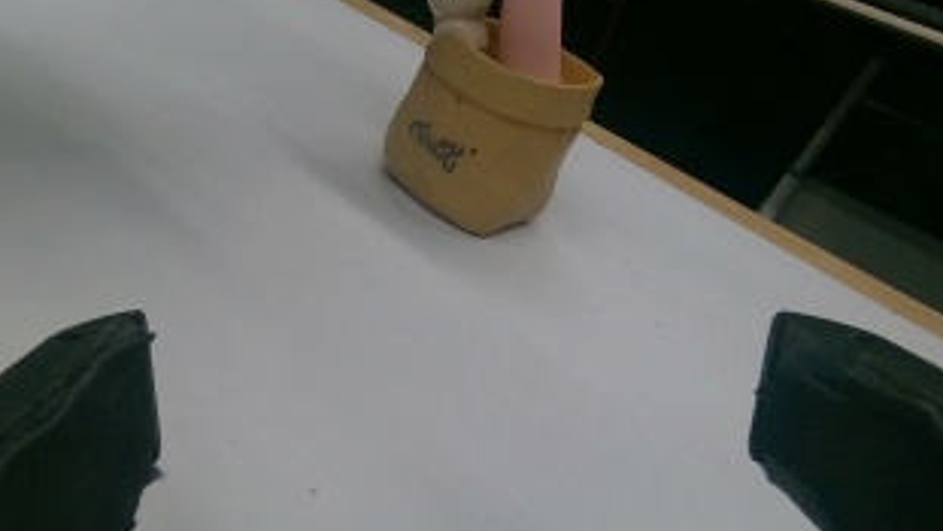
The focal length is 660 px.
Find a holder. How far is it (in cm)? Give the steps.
Location: (483, 131)
Edge pixels: (409, 90), (560, 162)
Span in the image = sqrt((560 - 409)^2 + (162 - 90)^2) = 167 px
True span ≈ 7.5 cm
Depth = focal length * true span / span in the image = 660 * 7.5 / 167 = 29.6 cm
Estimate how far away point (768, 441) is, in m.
0.086
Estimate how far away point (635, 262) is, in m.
0.331
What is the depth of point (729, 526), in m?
0.206
